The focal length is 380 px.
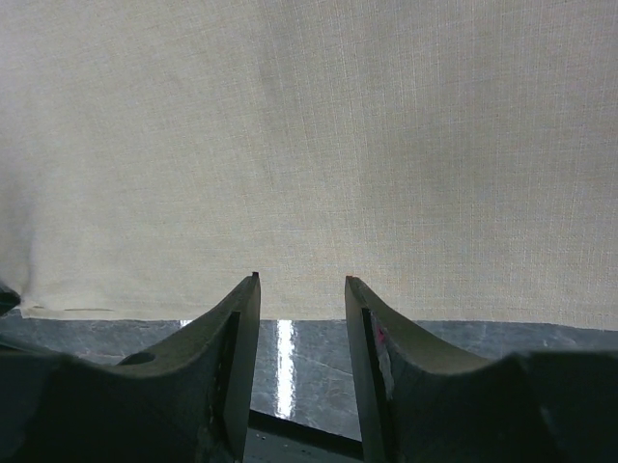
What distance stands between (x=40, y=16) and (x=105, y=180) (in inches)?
3.95

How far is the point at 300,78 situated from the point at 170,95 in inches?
3.12

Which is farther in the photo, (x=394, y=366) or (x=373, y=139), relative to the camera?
(x=373, y=139)

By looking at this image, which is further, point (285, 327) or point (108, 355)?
point (108, 355)

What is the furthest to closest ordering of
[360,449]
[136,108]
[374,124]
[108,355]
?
[108,355]
[360,449]
[136,108]
[374,124]

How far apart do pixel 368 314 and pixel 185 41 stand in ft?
0.59

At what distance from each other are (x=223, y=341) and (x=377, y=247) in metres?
0.15

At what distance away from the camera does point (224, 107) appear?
21.1 cm

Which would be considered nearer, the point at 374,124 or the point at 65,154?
the point at 374,124

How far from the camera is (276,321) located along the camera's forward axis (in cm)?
26.7

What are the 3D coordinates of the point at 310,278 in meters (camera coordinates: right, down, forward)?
(0.002, 0.029, 0.243)

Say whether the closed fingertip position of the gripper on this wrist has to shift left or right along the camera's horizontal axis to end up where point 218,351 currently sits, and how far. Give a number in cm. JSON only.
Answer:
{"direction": "left", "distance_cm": 1.7}

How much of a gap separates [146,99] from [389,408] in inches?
8.57

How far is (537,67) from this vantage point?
0.16m

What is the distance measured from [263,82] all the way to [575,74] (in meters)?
0.14

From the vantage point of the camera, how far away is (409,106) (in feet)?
0.60

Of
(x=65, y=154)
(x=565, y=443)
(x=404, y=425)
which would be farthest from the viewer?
(x=65, y=154)

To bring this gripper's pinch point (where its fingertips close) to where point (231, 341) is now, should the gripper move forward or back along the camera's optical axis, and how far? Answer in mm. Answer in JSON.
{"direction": "back", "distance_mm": 58}

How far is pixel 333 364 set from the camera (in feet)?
0.88

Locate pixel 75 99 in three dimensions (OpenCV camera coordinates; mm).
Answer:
(-147, -84, 237)

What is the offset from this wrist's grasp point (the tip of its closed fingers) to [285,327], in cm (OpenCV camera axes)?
(-1.4, 4.6, 11.8)

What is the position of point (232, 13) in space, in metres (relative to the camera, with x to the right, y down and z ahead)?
(-0.038, -0.111, 0.189)

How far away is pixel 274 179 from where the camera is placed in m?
0.22

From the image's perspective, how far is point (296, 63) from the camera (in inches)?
7.51

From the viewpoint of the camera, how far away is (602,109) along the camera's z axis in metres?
0.16

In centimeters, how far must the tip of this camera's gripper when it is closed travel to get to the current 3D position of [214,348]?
7.0

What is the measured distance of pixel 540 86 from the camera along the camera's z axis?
6.53 inches
